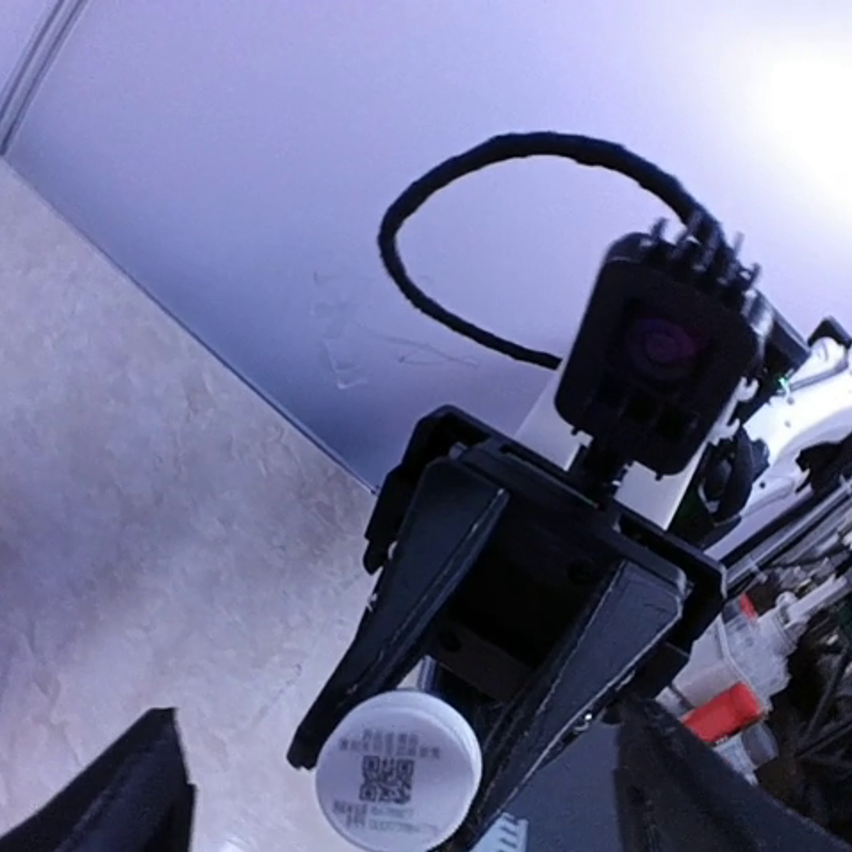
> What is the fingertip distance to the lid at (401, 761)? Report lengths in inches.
0.2 in
